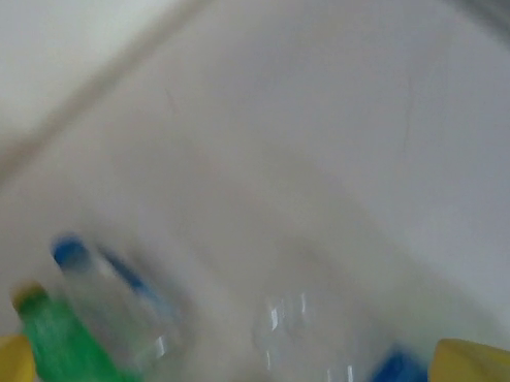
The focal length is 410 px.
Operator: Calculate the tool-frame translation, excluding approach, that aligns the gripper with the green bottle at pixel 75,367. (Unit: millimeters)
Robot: 123 to the left, 182 down
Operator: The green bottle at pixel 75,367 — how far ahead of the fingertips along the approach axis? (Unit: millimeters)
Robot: 161
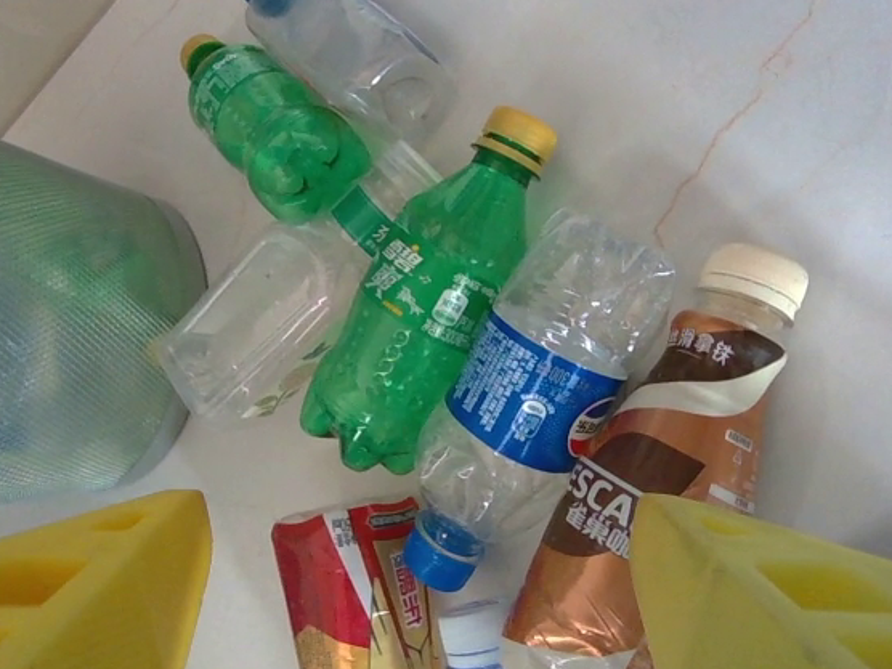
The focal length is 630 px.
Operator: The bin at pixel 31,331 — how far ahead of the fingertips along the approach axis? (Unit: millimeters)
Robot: 197
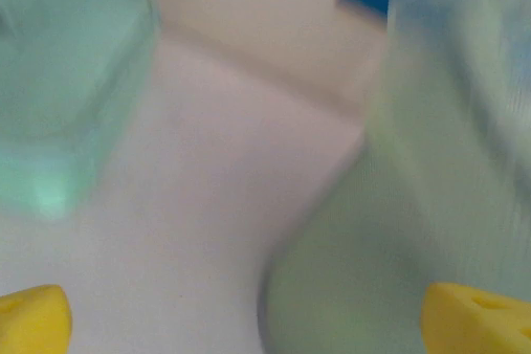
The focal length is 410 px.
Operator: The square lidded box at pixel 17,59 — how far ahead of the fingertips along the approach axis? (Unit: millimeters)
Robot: 252
